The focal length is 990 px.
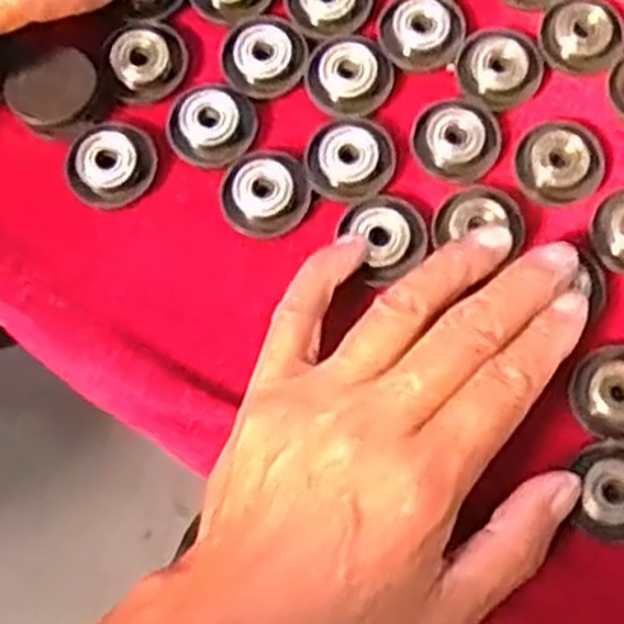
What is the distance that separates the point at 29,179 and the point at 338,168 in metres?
0.11

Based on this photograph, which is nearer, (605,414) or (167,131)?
(605,414)

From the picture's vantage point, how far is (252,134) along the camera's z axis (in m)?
0.38

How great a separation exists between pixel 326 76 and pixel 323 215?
0.06 meters

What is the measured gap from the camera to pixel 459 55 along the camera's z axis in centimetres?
37.3

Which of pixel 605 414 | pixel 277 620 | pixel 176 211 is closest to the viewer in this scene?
pixel 277 620

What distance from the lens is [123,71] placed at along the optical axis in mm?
381

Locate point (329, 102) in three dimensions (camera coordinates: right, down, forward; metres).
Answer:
(0.007, -0.081, 0.379)

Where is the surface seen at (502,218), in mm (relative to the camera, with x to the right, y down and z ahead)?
(68, -33, 348)

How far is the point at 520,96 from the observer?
37.1 cm

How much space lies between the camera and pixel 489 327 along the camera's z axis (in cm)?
31.0

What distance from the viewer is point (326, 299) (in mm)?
337

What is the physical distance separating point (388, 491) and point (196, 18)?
20.8 centimetres

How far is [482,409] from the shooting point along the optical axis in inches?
11.80

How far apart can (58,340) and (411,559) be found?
15.0 cm

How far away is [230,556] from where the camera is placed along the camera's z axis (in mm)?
312

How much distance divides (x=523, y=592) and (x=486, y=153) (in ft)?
0.52

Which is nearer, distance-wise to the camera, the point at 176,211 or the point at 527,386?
the point at 527,386

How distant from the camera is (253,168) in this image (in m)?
0.36

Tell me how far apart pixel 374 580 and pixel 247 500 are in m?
0.05

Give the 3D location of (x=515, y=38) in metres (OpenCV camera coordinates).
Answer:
(0.078, -0.105, 0.370)

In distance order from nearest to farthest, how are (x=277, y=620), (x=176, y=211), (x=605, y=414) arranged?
1. (x=277, y=620)
2. (x=605, y=414)
3. (x=176, y=211)

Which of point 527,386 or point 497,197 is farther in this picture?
point 497,197
